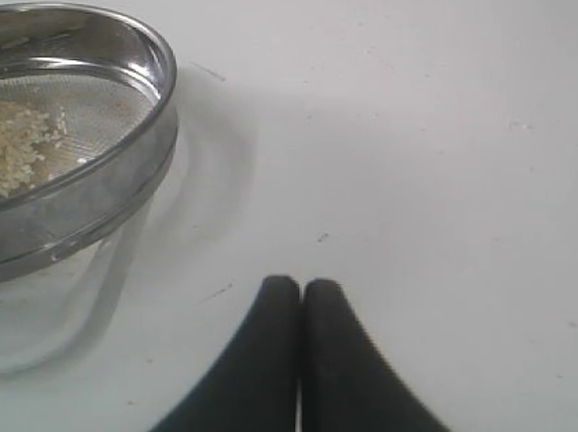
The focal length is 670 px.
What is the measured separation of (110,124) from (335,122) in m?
0.146

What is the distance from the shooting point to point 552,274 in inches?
13.64

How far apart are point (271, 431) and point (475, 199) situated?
13.17 inches

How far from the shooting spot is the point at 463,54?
519mm

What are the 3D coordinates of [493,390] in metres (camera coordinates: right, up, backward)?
(0.088, -0.074, -0.298)

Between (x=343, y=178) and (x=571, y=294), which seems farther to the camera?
(x=343, y=178)

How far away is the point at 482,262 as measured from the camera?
353 mm

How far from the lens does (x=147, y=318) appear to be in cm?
32.6

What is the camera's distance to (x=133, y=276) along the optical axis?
0.346m

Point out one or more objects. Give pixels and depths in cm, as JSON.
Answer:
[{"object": "tray", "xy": [2, 332], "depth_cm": 32.0}, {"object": "sieve", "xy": [70, 199], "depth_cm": 31.8}]

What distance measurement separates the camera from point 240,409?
0.078m

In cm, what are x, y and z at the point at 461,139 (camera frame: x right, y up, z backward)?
(11.2, 5.0, -43.3)

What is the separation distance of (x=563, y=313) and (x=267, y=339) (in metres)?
0.271

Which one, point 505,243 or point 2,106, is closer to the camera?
point 505,243

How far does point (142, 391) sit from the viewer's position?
0.298 m

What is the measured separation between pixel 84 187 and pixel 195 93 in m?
0.173

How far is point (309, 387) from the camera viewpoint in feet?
0.313
